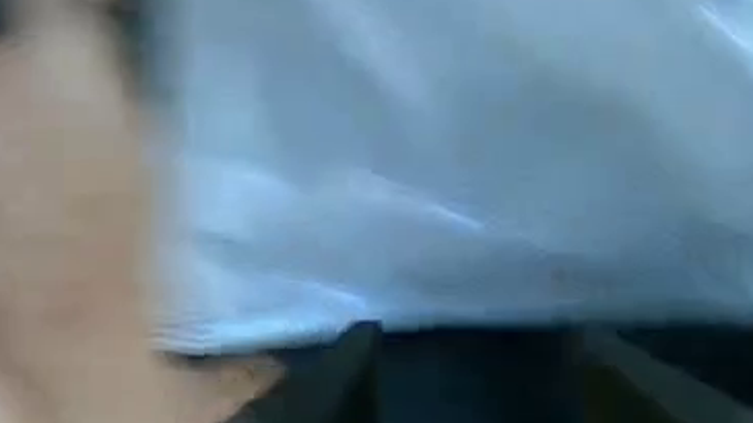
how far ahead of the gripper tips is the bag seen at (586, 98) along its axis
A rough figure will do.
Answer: 5 cm forward.
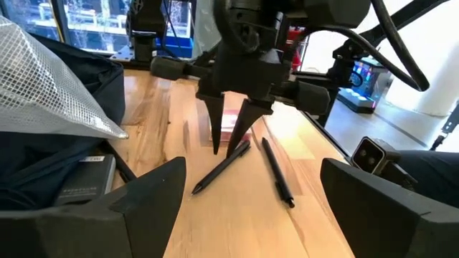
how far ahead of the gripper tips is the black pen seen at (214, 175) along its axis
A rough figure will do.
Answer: 16 cm forward.
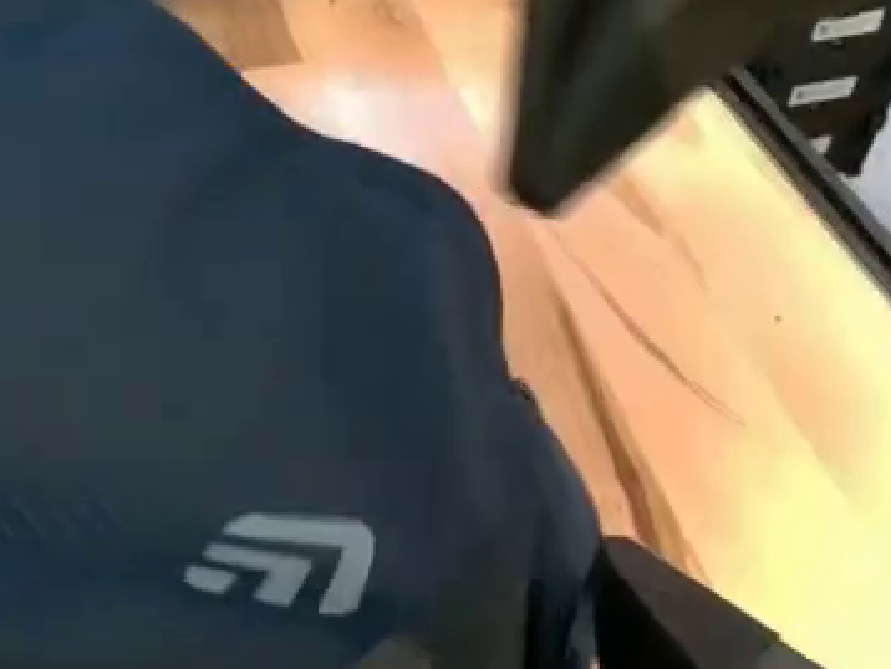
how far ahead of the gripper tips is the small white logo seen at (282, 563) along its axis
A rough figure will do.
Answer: 5 cm forward.
